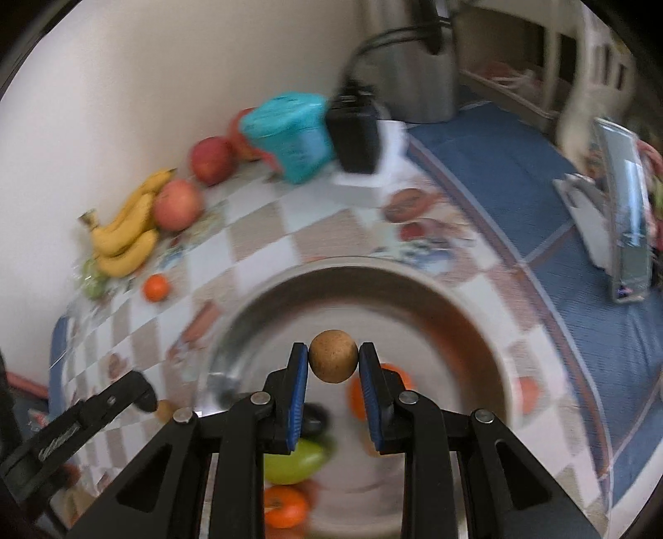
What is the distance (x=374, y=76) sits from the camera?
0.25 m

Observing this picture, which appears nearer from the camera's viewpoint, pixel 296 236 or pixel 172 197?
pixel 296 236

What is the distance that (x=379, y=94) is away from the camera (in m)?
0.28

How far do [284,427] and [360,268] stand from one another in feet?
0.42

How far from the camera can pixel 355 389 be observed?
0.492ft

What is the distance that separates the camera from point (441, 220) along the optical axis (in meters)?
0.21

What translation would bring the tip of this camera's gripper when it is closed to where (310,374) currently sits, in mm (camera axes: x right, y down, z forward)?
(-16, 33, 60)

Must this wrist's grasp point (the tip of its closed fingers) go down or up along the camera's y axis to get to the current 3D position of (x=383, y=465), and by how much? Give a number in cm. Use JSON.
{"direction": "down", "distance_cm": 9.2}

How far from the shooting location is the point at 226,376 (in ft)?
0.63

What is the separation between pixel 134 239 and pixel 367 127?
0.36m

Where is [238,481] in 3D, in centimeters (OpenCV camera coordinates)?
(-2.1, 4.4, 4.2)

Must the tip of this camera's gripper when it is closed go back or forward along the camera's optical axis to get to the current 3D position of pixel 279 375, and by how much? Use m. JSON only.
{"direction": "back", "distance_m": 0.036}

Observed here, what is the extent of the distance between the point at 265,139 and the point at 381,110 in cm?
17.3

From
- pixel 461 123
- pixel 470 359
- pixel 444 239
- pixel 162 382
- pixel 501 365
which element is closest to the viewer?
pixel 501 365

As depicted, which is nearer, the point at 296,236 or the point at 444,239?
the point at 444,239

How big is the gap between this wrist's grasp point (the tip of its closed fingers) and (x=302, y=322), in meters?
0.08

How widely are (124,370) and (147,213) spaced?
0.23m

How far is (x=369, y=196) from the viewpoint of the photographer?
0.735ft

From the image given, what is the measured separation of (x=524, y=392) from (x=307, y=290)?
7.31 inches

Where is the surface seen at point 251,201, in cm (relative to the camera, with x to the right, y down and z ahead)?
(-9.8, -10.3, 29.2)

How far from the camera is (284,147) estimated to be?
231 millimetres

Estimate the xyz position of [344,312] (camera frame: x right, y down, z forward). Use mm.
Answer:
(11, 22, 197)

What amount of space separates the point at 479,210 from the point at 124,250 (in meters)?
0.48

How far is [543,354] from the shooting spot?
136 millimetres

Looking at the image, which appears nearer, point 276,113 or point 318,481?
point 318,481

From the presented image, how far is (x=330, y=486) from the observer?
0.482ft

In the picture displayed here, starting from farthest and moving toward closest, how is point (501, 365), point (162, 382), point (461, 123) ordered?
1. point (461, 123)
2. point (162, 382)
3. point (501, 365)
